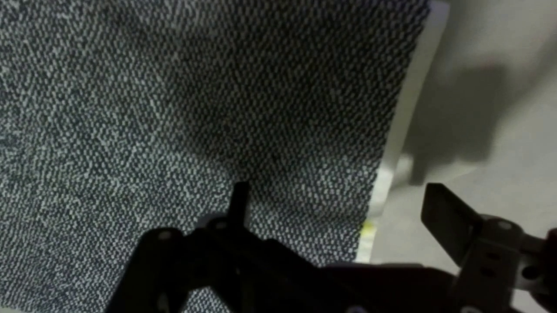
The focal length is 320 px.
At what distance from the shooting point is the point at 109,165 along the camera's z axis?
0.18 m

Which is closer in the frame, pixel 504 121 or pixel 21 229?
pixel 504 121

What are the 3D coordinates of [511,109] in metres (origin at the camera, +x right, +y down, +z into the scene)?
(0.119, -0.025, 0.164)

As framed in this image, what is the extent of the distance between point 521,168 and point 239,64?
16.1cm

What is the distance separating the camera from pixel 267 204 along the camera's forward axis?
0.18 m

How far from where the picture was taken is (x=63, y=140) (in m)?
0.18

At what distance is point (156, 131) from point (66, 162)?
5.9 cm

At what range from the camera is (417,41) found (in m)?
0.14

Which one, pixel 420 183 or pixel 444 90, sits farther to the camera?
pixel 420 183

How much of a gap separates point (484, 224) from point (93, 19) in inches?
7.48

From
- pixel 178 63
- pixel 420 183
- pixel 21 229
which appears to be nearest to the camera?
pixel 178 63

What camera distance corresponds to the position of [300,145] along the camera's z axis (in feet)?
0.54

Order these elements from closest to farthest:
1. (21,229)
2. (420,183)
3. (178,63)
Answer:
(178,63) → (420,183) → (21,229)

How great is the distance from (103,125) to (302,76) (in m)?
0.11

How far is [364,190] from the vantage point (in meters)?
0.17

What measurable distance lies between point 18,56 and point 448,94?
0.716 feet

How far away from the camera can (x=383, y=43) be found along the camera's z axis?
0.456 feet

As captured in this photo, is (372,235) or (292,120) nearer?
(292,120)

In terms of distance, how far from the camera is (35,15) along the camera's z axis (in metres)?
0.15

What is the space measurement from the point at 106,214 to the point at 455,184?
0.21 meters

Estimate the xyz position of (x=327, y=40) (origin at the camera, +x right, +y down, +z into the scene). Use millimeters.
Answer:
(21, -53, 143)

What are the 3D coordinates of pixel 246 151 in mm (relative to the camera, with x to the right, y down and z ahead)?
(-17, -4, 168)

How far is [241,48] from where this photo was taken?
5.82 inches
